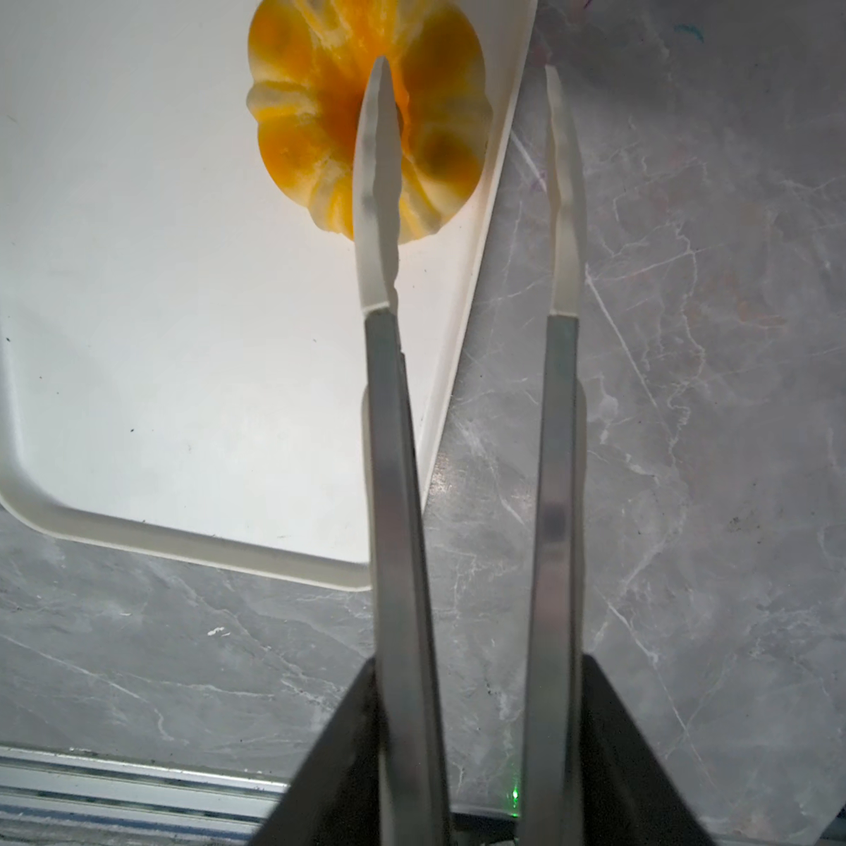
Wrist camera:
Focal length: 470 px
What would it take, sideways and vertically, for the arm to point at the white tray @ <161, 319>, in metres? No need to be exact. Left 0.15 meters and up 0.02 meters
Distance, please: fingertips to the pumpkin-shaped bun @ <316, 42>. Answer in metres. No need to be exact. 0.18 meters
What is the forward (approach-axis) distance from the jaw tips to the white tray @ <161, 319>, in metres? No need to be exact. 0.16 meters
